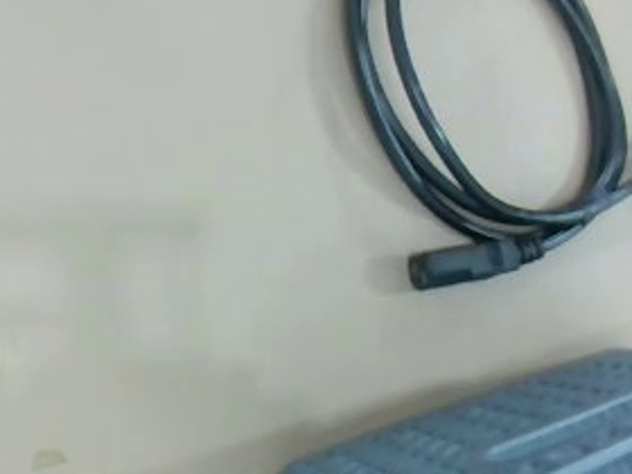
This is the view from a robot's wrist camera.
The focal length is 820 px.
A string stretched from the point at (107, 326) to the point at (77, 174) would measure 0.060 m.
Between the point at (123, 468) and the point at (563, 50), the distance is 0.277 m.
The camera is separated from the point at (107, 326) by 0.308 m.
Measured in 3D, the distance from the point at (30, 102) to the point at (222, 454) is 0.159 m.
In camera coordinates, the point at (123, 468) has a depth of 0.308 m.
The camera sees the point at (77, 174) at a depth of 0.307 m.
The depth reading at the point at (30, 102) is 0.301 m.
